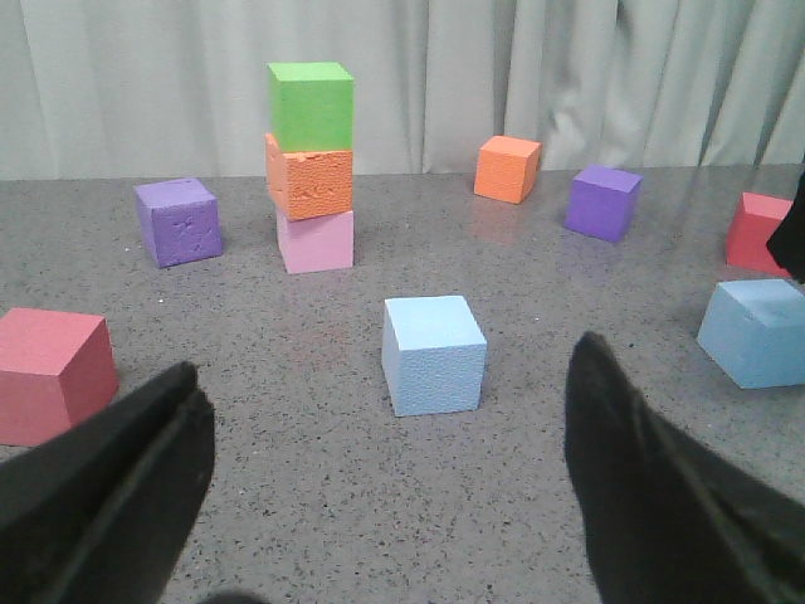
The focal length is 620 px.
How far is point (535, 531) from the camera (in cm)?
35.2
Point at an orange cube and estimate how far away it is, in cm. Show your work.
Position in the image: (507, 157)
Edge pixels: (501, 199), (512, 137)
Span in pixels = sqrt((512 - 501)^2 + (199 - 137)^2) = 63 px
True span: about 7.8 cm
Depth = focal length * true span / span in pixels = 620 * 7.8 / 63 = 76.8 cm
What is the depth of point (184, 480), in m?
0.10
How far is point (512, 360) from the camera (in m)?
0.48
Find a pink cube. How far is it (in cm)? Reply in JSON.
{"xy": [315, 244], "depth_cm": 56.8}
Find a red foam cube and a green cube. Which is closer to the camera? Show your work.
Red foam cube: pixel (759, 213), depth: about 61.7 cm
Green cube: pixel (308, 93), depth: about 49.6 cm
Depths: 49.6 < 61.7
Closer to the camera: green cube
